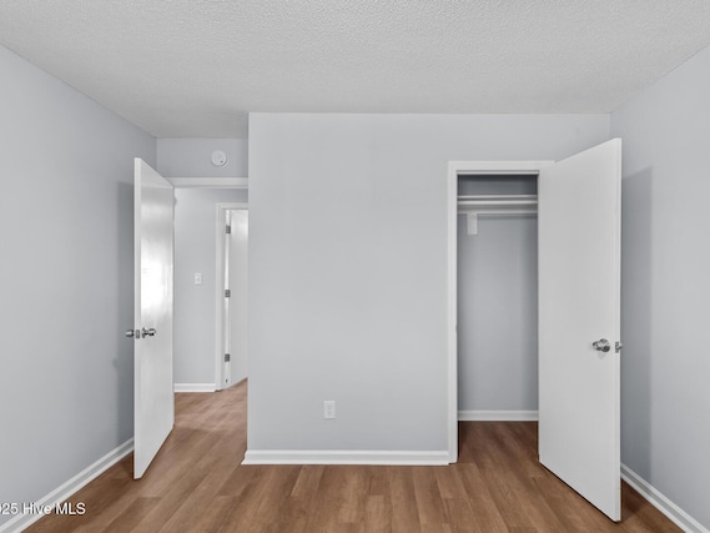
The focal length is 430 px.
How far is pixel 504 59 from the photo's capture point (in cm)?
227

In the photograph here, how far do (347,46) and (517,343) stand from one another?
9.52ft

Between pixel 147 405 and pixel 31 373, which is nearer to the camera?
pixel 31 373

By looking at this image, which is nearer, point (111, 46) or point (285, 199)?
point (111, 46)

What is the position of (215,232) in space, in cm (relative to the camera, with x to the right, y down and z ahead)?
(-155, -37, 485)

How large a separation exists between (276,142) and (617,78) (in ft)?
7.17

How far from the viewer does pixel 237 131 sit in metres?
3.50

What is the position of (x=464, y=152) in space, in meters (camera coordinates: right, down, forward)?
(0.79, -0.81, 3.06)

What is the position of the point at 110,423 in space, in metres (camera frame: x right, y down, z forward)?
(-1.69, 1.09, 3.05)

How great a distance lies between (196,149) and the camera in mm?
3734

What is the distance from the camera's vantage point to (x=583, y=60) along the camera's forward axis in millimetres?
2269

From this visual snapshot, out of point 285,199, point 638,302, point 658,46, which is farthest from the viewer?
point 285,199

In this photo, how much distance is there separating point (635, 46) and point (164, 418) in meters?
3.85

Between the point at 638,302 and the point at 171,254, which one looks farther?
the point at 171,254

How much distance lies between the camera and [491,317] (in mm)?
3871

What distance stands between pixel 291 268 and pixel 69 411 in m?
1.57

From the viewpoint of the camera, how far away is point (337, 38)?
2089 mm

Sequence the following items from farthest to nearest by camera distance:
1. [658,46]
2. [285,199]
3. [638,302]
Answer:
[285,199]
[638,302]
[658,46]

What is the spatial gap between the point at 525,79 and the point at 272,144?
1.71m

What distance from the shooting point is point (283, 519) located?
232 cm

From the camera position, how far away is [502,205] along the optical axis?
3.60 meters

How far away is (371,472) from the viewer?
2.86m

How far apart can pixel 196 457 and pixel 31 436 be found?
108cm
